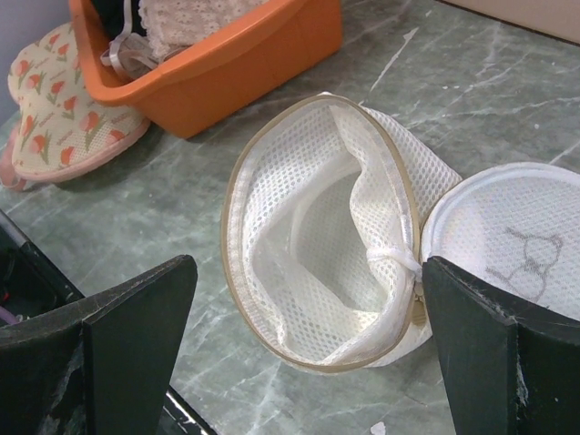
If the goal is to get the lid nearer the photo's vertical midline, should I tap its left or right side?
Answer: right
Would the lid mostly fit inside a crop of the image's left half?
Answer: no
